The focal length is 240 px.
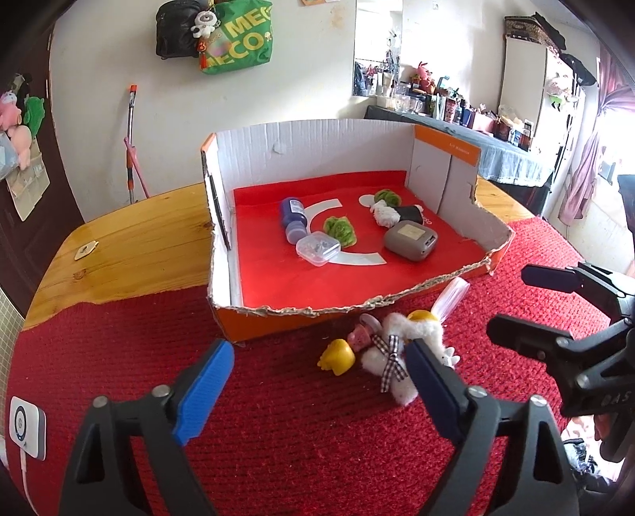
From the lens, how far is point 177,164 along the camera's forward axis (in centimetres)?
105.9

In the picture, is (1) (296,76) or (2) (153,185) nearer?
(1) (296,76)

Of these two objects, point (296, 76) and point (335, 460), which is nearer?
point (335, 460)

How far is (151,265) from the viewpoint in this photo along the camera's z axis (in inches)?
9.28

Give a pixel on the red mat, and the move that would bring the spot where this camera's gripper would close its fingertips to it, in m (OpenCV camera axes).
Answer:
(278,437), offset (-0.024, 0.065, -0.007)

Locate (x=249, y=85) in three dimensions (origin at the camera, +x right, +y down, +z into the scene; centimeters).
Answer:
(-34.0, -93.0, 90.1)

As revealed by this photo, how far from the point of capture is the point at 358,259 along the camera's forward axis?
23.0cm

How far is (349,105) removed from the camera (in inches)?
43.23

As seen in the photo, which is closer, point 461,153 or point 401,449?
point 401,449

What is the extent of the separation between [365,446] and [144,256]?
0.307 m

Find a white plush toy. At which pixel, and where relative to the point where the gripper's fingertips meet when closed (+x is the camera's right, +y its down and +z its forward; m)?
(390, 357), offset (0.046, 0.018, 0.011)

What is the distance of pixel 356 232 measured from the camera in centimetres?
26.3

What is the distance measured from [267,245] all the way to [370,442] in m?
0.200

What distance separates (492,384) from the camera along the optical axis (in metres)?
0.137

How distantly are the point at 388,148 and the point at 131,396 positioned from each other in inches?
15.93

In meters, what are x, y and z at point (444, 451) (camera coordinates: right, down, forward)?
(0.081, 0.113, 0.109)

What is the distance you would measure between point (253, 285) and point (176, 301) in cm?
7.6

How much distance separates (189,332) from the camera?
0.569ft

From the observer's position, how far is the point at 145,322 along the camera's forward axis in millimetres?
176
